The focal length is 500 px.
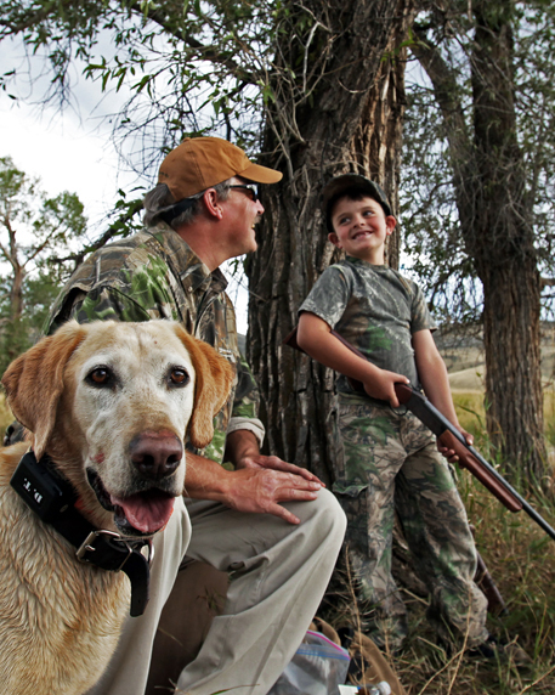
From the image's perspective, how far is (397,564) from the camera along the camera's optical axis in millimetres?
3036

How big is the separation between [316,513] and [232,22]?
331 centimetres

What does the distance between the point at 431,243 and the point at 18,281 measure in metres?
19.1

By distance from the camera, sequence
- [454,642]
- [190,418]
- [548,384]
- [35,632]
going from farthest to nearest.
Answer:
1. [548,384]
2. [454,642]
3. [190,418]
4. [35,632]

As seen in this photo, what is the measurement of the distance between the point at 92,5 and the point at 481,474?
4391 mm

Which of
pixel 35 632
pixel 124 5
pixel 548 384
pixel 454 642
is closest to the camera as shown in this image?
pixel 35 632

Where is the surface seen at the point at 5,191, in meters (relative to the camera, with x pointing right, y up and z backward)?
(-11.65, 6.68, -21.38)

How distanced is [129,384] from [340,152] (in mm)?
2499

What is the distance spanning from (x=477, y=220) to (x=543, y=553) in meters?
4.28

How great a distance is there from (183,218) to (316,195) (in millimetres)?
1125

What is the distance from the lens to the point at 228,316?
8.85 ft

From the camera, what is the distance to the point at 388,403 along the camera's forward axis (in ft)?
8.74

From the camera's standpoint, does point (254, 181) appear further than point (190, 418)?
Yes

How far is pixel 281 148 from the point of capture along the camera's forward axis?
11.3 ft

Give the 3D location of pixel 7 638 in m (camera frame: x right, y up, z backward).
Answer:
(-0.70, -0.75, -1.28)

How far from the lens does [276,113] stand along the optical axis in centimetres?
352

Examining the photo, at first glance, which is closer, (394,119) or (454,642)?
(454,642)

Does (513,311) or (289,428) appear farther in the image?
(513,311)

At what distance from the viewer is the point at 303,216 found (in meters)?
3.34

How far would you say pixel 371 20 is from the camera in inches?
130

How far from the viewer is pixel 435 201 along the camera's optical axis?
20.6 feet

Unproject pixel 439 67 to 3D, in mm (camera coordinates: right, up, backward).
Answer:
(1772, 3071, -5546)

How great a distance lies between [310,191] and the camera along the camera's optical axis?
10.9 ft
